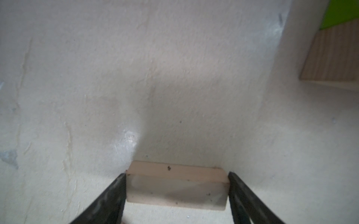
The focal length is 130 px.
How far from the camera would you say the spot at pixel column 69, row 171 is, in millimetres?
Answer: 107
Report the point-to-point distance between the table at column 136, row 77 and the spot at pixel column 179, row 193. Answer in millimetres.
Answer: 83
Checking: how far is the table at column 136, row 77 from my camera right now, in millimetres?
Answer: 88
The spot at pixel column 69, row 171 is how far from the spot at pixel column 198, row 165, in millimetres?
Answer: 109
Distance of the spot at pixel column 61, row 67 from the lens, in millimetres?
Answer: 88
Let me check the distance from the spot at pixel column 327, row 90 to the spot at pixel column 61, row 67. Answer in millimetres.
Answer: 185
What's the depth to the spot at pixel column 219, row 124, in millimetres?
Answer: 95
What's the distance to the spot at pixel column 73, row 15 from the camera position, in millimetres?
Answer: 80
